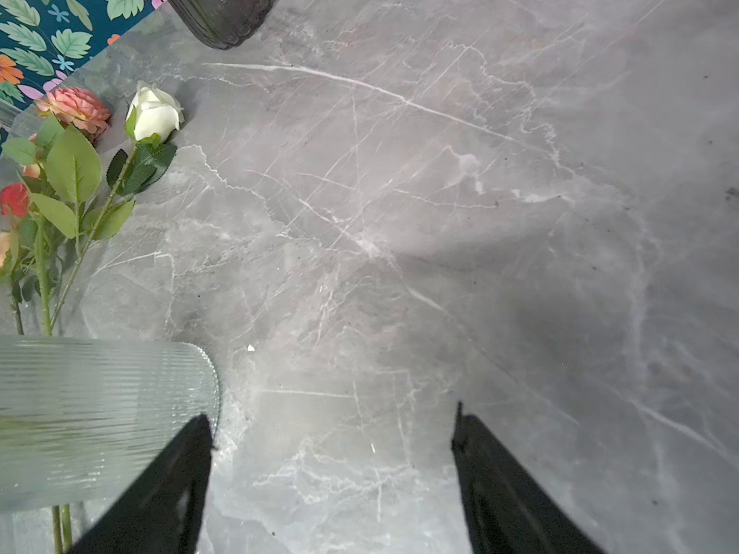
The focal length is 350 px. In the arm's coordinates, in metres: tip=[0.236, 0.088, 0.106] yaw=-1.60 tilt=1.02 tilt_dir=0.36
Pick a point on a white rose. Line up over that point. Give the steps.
White rose: at (160, 114)
Going straight down, the gripper lands at: (432, 422)
Offset right in the picture ≈ -0.224 m
Offset up in the picture ≈ 0.254 m
Picture right, in the arm's axes = (cos(yaw), sin(yaw)) = (cos(-1.60), sin(-1.60)) = (-0.029, -1.000)
Picture up, in the arm's axes = (-sin(yaw), cos(yaw)) = (1.000, -0.029)
Move = offset right × picture right + offset up × picture up = -0.224 × (-0.029, -1.000) + 0.254 × (1.000, -0.029) = (0.260, 0.217) m
Target = tip + move = (0.236, 0.088) + (0.260, 0.217) = (0.496, 0.305) m
Length of the move = √(0.260² + 0.217²) = 0.339 m
Already lined up (within 0.02 m)? 0.339 ≥ 0.02, so no
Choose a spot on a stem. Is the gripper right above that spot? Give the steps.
Stem: at (129, 164)
Going straight down, the gripper lands at: (432, 422)
Offset right in the picture ≈ -0.275 m
Offset up in the picture ≈ 0.220 m
Picture right, in the arm's axes = (cos(yaw), sin(yaw)) = (cos(-1.60), sin(-1.60)) = (-0.029, -1.000)
Picture up, in the arm's axes = (-sin(yaw), cos(yaw)) = (1.000, -0.029)
Move = offset right × picture right + offset up × picture up = -0.275 × (-0.029, -1.000) + 0.220 × (1.000, -0.029) = (0.228, 0.269) m
Target = tip + move = (0.236, 0.088) + (0.228, 0.269) = (0.464, 0.357) m
Length of the move = √(0.228² + 0.269²) = 0.353 m
Lined up (within 0.02 m)? 0.353 ≥ 0.02, so no
